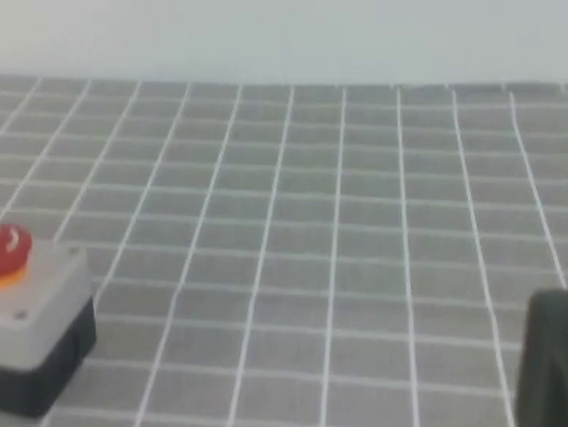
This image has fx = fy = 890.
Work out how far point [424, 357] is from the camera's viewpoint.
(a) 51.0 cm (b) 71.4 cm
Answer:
(a) 51.0 cm
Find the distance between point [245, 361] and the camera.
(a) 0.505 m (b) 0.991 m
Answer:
(a) 0.505 m
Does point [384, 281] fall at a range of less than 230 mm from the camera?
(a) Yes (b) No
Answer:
(b) No
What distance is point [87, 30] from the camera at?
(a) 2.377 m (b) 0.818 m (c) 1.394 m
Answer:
(b) 0.818 m
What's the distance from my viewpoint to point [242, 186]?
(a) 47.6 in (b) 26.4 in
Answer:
(b) 26.4 in
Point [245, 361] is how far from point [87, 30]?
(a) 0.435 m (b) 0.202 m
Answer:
(a) 0.435 m
